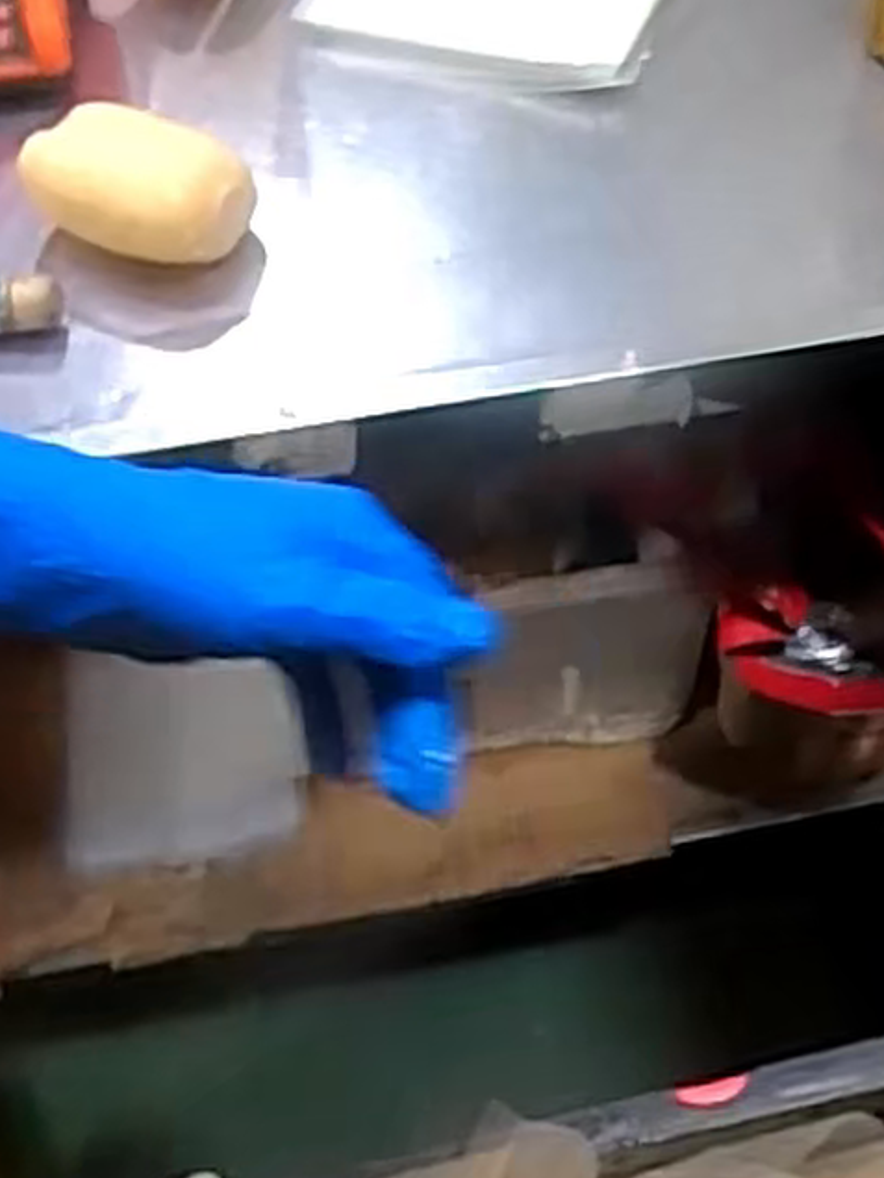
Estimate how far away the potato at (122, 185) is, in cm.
76.4
